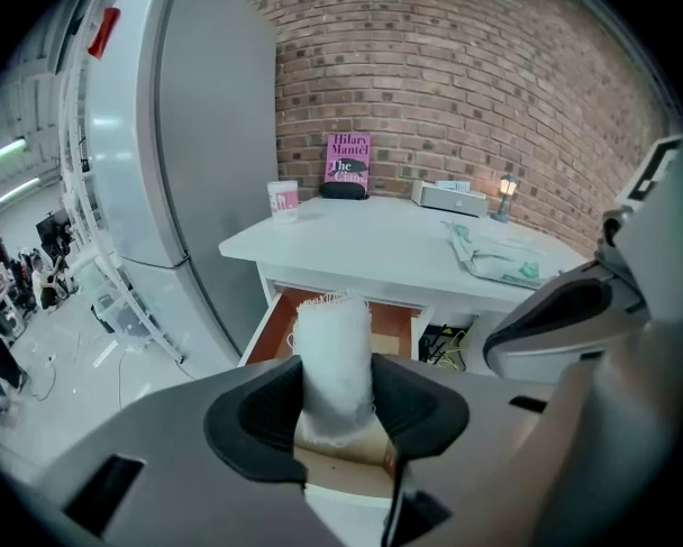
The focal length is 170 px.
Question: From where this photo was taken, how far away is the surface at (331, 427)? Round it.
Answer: 8 centimeters.

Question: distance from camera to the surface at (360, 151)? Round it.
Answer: 55 centimeters.

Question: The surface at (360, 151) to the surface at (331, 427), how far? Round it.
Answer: 73 centimeters.

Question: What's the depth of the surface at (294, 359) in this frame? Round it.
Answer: 8 centimeters.

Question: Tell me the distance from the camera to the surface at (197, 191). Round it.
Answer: 29 centimeters.

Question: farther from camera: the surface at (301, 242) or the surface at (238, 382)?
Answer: The surface at (301, 242).

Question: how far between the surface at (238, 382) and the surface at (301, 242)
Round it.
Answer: 21 centimeters.

